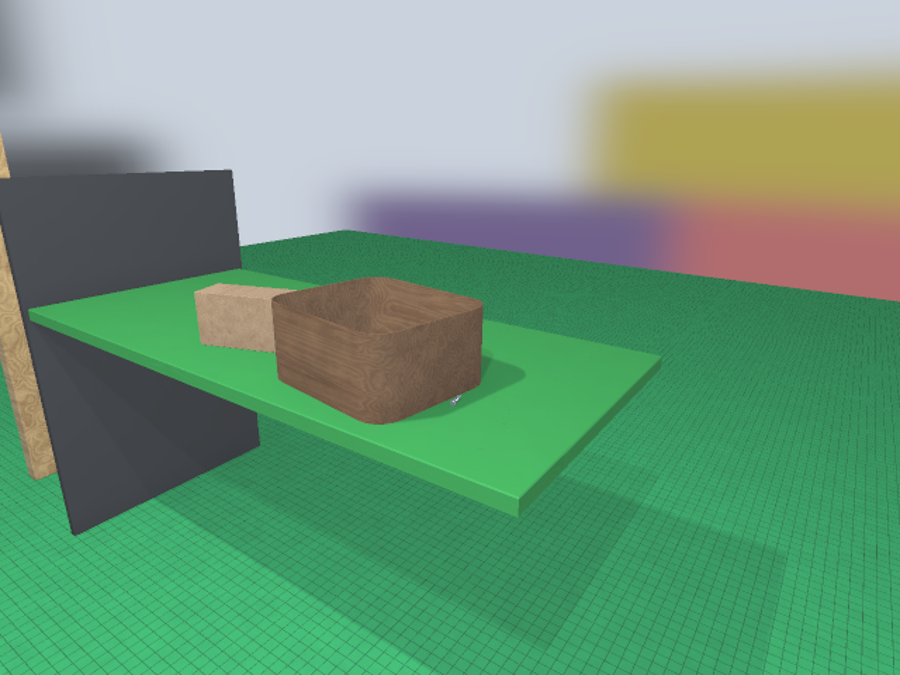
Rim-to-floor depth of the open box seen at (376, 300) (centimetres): 14.1
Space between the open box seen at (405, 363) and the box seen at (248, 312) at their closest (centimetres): 7.3
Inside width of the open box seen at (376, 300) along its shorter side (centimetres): 26.1
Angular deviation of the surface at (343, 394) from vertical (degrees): 0
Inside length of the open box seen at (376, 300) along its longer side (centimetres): 30.2
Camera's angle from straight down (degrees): 71
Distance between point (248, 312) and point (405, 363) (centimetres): 44.3
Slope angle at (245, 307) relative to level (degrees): 90
